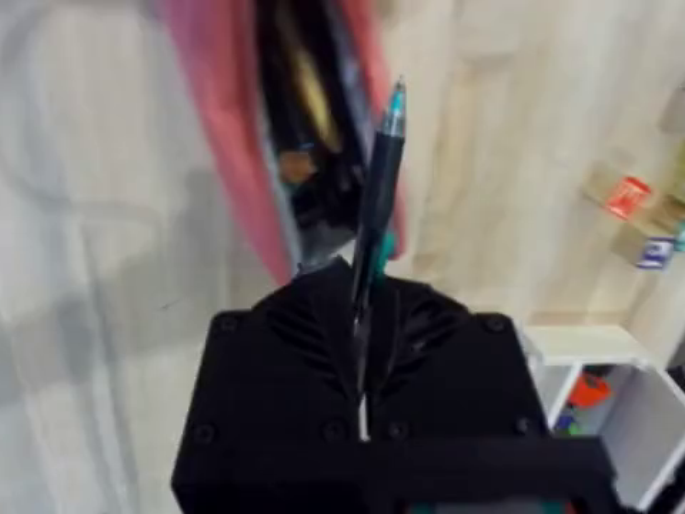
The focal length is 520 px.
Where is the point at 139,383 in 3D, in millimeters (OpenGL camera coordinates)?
(-155, -96, -405)

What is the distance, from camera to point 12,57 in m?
0.28

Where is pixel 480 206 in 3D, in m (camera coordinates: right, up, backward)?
(0.103, 0.038, -0.388)

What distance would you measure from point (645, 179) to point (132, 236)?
0.39 m

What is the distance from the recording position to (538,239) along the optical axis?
41.7 cm

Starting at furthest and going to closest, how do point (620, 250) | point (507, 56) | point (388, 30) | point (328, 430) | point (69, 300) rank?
1. point (620, 250)
2. point (69, 300)
3. point (507, 56)
4. point (388, 30)
5. point (328, 430)

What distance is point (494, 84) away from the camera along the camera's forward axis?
342 millimetres

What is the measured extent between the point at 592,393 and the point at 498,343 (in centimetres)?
37.0

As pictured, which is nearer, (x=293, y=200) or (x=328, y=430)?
(x=328, y=430)

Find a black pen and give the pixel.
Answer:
(376, 200)

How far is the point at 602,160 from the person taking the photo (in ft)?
1.28

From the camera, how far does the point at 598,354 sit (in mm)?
448

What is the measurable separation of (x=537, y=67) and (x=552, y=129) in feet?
0.16

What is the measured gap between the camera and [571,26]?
33.2 centimetres

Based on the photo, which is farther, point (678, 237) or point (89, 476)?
point (89, 476)

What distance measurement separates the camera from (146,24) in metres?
0.28

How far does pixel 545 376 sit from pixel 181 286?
1.081 ft

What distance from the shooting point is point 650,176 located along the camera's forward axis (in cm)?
40.9
